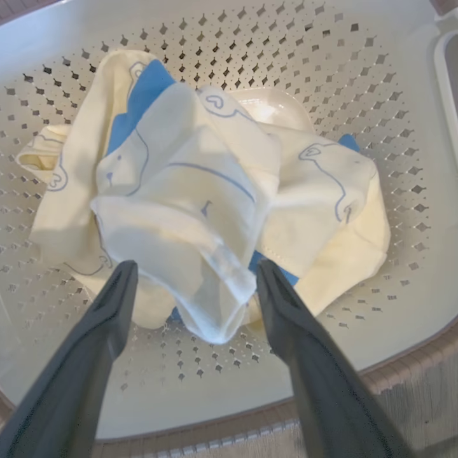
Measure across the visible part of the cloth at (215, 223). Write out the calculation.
Actual size ≈ 23.7 cm
Opposite edges: (35, 138), (350, 287)
Apparent size = √((350 - 35)² + (287 - 138)²) = 348 px
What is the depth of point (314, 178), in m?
0.17
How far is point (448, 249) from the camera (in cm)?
17.7
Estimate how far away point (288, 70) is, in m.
0.25
